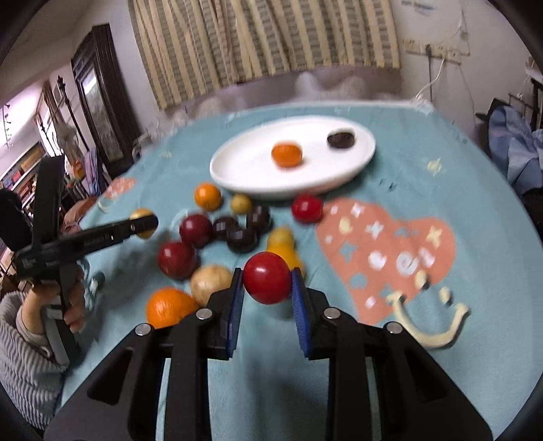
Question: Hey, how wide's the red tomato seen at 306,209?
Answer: about 0.032 meters

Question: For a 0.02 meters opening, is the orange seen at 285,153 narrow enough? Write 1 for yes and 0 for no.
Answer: 0

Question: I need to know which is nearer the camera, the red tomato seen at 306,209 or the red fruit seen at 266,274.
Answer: the red fruit

